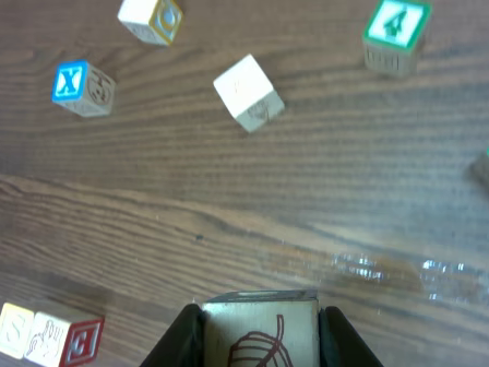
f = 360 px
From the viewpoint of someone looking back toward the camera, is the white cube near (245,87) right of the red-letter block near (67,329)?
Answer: no
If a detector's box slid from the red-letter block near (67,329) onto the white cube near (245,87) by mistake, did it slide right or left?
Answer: right
